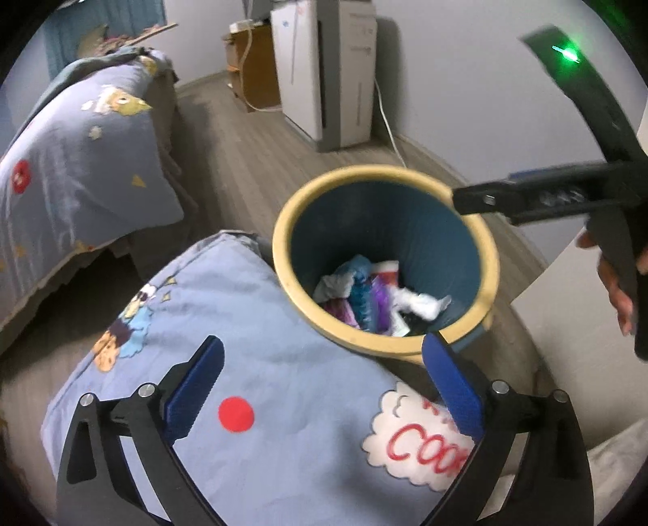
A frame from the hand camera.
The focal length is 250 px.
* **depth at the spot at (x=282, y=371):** 8.3 in
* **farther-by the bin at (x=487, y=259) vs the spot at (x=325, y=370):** 1.3 in
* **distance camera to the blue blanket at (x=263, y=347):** 8.7 in
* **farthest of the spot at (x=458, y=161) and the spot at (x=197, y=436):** the spot at (x=458, y=161)
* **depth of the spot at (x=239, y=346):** 8.8 in
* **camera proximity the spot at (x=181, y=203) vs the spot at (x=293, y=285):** the spot at (x=293, y=285)
